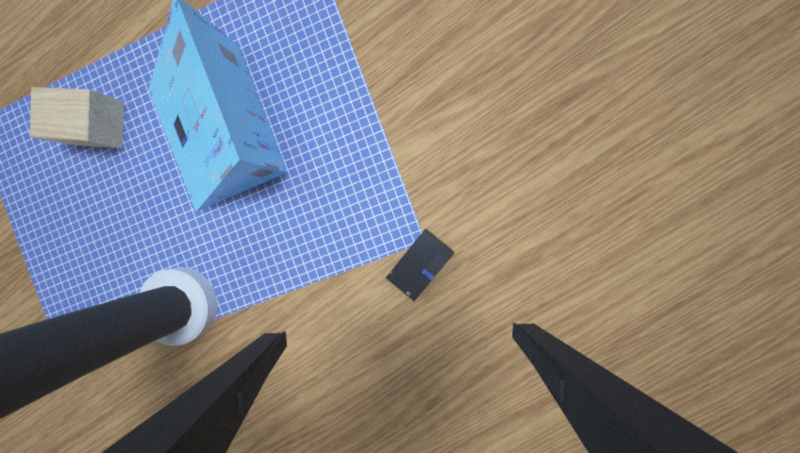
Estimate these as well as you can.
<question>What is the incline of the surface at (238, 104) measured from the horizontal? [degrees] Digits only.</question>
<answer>90</answer>
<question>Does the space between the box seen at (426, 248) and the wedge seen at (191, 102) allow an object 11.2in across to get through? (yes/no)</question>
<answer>no</answer>
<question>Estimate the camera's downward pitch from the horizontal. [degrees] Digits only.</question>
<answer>83</answer>
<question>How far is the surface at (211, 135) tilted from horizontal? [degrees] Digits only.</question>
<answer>37</answer>
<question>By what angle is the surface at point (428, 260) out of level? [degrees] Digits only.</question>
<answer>0</answer>
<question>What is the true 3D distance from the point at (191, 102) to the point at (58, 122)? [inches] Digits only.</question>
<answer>6.9</answer>
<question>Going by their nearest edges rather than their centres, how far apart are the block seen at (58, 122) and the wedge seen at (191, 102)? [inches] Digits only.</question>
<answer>1.4</answer>
